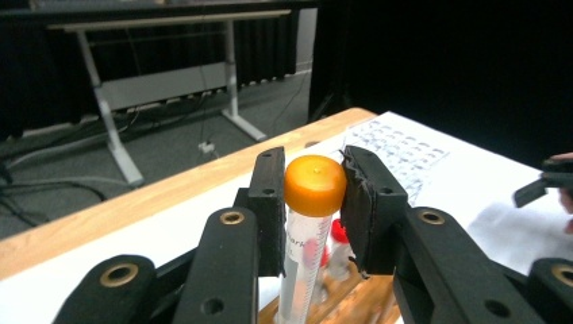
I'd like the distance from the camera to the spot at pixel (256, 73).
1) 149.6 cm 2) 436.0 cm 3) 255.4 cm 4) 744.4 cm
3) 255.4 cm
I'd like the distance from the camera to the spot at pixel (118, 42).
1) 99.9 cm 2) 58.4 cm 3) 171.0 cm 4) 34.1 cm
3) 171.0 cm
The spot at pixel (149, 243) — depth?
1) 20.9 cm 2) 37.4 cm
2) 37.4 cm
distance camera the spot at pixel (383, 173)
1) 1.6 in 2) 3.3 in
2) 3.3 in
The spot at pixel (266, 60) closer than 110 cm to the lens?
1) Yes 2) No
2) No
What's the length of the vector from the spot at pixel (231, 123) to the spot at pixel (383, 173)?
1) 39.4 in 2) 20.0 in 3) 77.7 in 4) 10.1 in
3) 77.7 in
